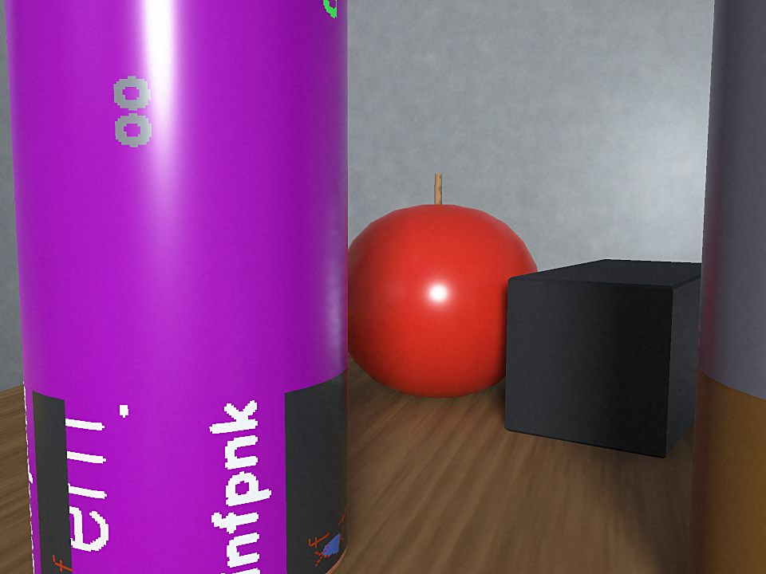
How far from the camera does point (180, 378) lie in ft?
0.33

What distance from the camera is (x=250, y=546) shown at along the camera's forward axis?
0.11 meters

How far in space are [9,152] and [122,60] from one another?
13.998 feet

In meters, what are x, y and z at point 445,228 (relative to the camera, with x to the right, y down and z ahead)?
(0.019, -0.018, 0.224)

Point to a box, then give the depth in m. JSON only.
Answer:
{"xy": [604, 354], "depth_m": 0.192}

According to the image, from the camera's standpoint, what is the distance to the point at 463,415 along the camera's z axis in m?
0.23

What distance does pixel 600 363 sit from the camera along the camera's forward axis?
0.19 metres

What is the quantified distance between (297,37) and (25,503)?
0.12 m

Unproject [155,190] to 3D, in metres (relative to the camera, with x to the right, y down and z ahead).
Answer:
(-0.030, -0.013, 0.097)

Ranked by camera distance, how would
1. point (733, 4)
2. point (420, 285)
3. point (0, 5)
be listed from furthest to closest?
point (0, 5)
point (420, 285)
point (733, 4)

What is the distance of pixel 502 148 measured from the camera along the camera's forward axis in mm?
3033

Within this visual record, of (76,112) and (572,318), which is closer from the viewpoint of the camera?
(76,112)

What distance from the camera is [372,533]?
144 millimetres

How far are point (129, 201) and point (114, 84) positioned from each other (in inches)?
0.60

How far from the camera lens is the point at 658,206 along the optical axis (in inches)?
112.76

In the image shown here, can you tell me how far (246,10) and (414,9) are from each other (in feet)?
10.51

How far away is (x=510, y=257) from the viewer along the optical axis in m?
0.23

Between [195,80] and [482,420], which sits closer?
[195,80]
